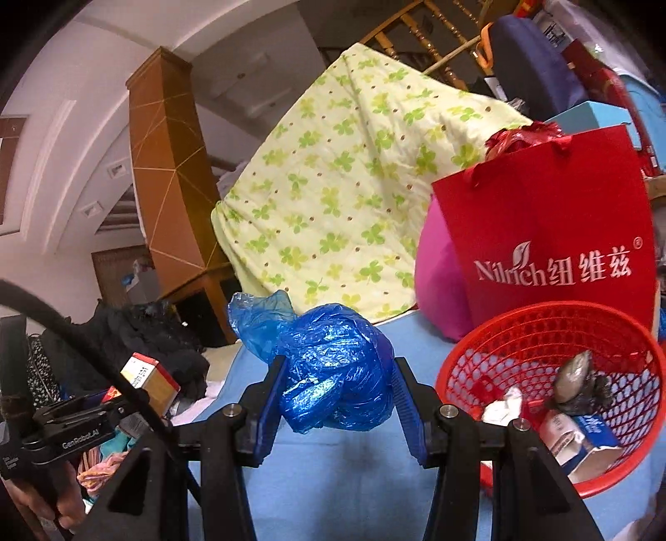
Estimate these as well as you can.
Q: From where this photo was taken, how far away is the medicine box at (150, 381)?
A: The camera is 18.3 cm from the medicine box at (150, 381).
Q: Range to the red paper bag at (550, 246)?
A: Somewhere near 22.0 cm.
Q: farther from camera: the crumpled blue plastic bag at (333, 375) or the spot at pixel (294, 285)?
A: I'd go with the spot at pixel (294, 285).
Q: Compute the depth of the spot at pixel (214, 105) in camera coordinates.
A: 213.4 cm from the camera.
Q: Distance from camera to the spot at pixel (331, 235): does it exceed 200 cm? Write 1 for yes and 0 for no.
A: 0
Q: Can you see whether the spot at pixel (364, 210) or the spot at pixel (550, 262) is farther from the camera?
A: I'd go with the spot at pixel (364, 210).
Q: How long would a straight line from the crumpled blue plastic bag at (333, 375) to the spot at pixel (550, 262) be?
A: Estimated: 29.5 cm.
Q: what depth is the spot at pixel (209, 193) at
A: Roughly 127.9 cm.
